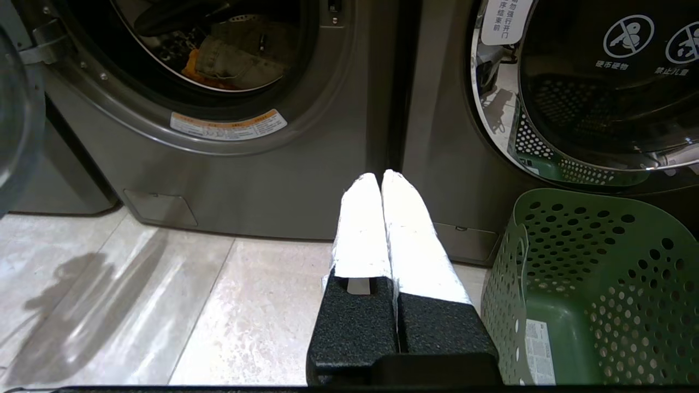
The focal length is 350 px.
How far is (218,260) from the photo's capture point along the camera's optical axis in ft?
2.889

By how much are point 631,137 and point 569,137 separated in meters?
0.098

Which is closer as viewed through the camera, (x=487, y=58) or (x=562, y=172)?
(x=487, y=58)

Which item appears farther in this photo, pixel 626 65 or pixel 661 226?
pixel 661 226

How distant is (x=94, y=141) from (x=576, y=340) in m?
1.117

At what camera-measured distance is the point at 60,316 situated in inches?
30.87

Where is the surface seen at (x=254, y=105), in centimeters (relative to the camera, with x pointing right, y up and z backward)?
(-18.5, 17.3, -67.9)

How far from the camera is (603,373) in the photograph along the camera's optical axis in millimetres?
697

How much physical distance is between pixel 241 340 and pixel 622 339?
29.72 inches

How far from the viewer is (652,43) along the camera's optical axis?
18.37 inches

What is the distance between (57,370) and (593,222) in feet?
3.565

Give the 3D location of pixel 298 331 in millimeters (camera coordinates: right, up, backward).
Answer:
(-112, -291, -756)

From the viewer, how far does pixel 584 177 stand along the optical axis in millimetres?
608

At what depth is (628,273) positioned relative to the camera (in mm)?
694

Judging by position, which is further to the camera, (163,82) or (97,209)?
(97,209)

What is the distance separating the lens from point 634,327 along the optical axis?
653mm

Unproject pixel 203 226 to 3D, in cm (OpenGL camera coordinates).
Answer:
(-37.7, -7.8, -90.2)

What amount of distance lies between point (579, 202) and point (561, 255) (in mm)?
149

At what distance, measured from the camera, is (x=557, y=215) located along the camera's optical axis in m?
0.656

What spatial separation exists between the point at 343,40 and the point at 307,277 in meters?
0.533

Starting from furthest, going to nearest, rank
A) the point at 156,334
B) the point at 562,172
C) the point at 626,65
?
the point at 156,334 → the point at 562,172 → the point at 626,65

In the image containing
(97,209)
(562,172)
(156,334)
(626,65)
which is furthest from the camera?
(97,209)

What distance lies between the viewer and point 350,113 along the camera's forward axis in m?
0.634
